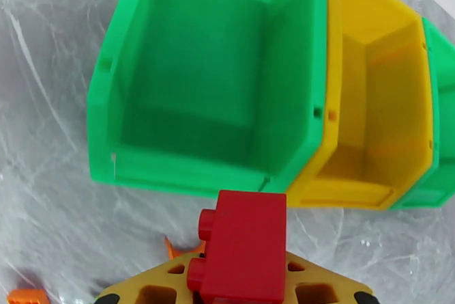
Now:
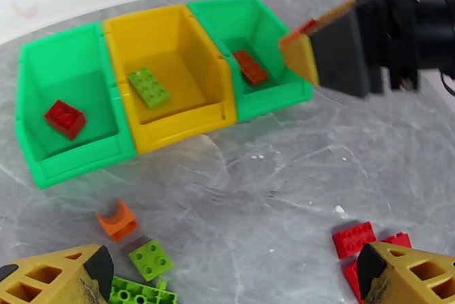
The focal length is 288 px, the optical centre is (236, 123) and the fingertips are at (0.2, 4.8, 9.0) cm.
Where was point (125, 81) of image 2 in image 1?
[335, 116]
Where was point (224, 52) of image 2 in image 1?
[435, 141]
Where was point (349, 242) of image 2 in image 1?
out of view
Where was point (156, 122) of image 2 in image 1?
[323, 182]
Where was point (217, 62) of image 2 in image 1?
[426, 149]
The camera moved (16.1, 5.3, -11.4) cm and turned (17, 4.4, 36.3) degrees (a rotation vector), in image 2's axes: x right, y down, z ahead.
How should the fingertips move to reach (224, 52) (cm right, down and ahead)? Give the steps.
Match in image 1: (435, 141)
Lens distortion: too large to triangulate
Estimated depth ≈ 32.5 cm
Right of the camera = (x - centre x) · depth / focal length = (224 - 236) · 32.5 / 288 = -1.4 cm
Down from the camera = (y - centre y) · depth / focal length = (52 - 123) · 32.5 / 288 = -8.0 cm
Offset = (right, down, depth) - fingertips = (-1.4, -8.0, 32.5) - (0.2, 4.8, 9.0) = (-1.6, -12.8, 23.5) cm
Between the fingers? no
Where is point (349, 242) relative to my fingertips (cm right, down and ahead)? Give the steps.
Match in image 1: out of view, so can't triangulate
Estimated depth ≈ 28.4 cm
Right of the camera ≈ 12.8 cm
Down from the camera ≈ 13.4 cm
Offset = (right, down, depth) - fingertips = (12.8, 13.4, 28.4) - (0.2, 4.8, 9.0) = (12.6, 8.6, 19.4) cm
Between the fingers? no
